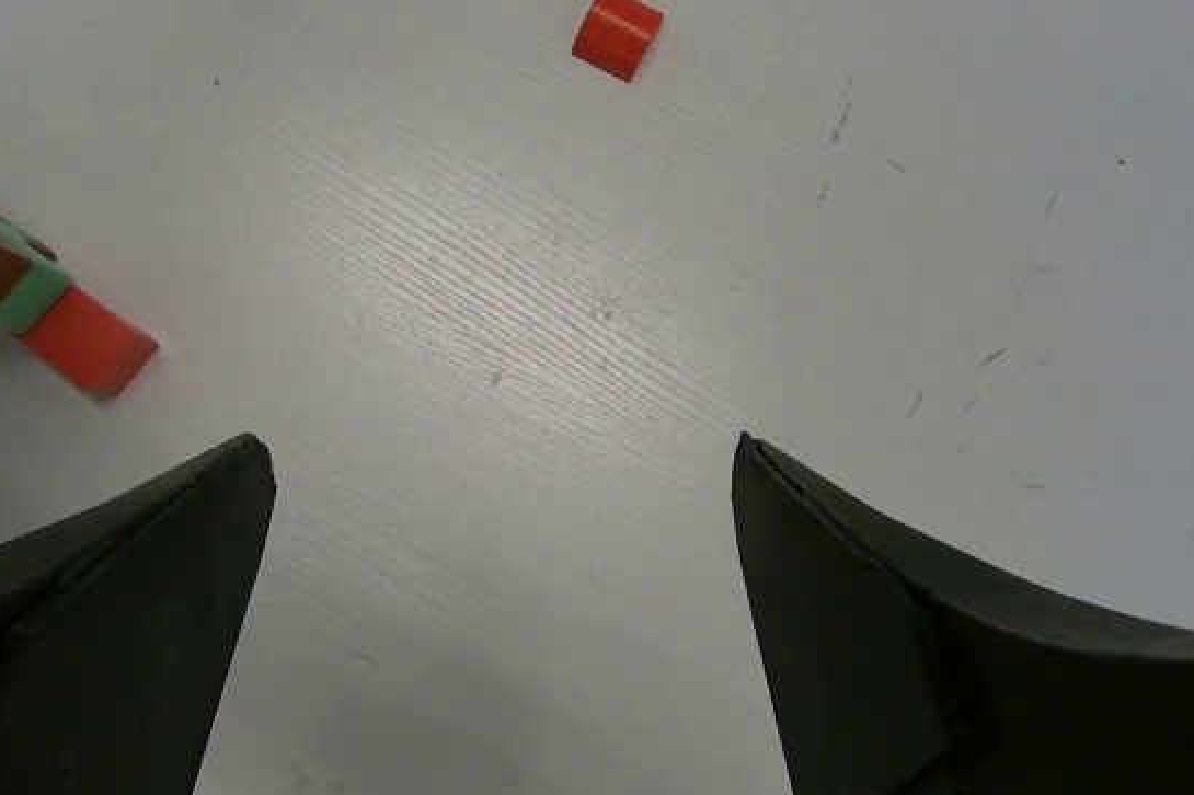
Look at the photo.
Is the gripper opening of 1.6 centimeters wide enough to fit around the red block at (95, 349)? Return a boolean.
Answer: False
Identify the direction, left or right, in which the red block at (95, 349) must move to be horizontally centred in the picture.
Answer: Right
